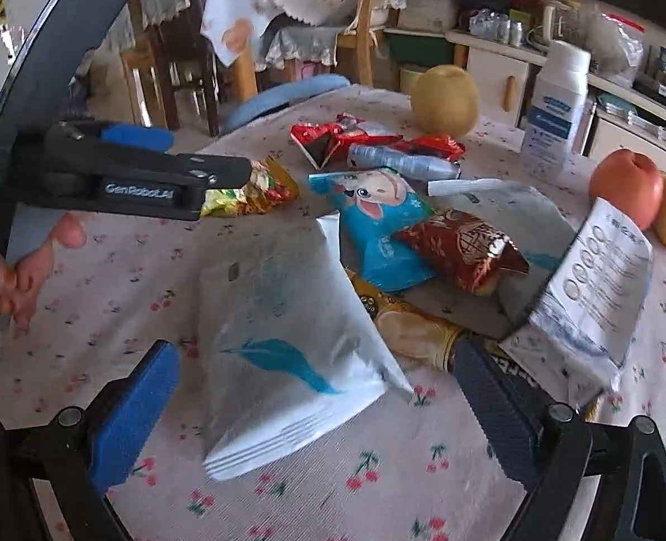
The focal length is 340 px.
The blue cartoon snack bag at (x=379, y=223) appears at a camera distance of 8.1 in.
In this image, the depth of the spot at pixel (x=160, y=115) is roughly 67.6 in.
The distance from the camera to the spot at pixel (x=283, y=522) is 4.5 in.
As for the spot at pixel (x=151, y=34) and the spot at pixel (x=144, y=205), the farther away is the spot at pixel (x=151, y=34).
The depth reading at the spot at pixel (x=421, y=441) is 5.4 in.
